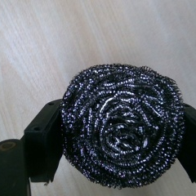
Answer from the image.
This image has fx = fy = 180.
Question: please estimate depth for the round steel-wool scrubber at (121, 131)
Give it in m.
Answer: 0.068 m.

Question: please estimate depth for the spot at (50, 133)
Give it in m.
Answer: 0.071 m.

Question: please estimate depth for the spot at (195, 41)
Give it in m.
Answer: 0.125 m.

Question: please estimate depth for the spot at (180, 48)
Give it in m.
Answer: 0.126 m.

Question: please estimate depth for the spot at (180, 116)
Give it in m.
Answer: 0.069 m.

Question: please estimate depth for the spot at (100, 45)
Give it in m.
Answer: 0.129 m.

Question: Let me check the distance from the spot at (96, 134) to the round steel-wool scrubber at (121, 131). Give it in m.
Answer: That's roughly 0.010 m.

